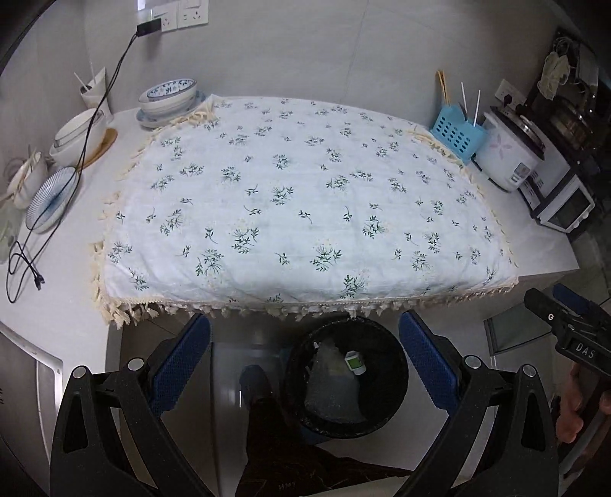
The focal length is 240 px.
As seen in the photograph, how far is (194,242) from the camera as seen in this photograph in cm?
30.4

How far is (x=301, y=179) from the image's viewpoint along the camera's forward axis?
396mm

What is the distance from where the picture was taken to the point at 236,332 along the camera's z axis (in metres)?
0.711

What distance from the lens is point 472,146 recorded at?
0.499 metres

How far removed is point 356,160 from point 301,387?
0.494 metres

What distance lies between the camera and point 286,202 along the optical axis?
1.198ft

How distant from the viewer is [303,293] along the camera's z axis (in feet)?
1.009

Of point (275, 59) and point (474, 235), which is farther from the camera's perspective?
point (275, 59)

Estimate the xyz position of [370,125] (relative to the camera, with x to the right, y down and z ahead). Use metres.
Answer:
(0.181, -0.339, 0.550)

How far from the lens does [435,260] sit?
0.352m

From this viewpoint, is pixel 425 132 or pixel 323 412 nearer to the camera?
pixel 323 412

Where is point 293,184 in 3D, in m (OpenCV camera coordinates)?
(-0.017, -0.112, 0.386)

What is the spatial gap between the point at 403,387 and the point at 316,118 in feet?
2.219

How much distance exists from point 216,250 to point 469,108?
86.4cm

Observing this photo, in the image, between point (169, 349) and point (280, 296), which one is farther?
point (280, 296)

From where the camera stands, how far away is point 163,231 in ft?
1.009

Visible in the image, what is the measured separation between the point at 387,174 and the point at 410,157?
0.125 meters

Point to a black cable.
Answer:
[103, 99]
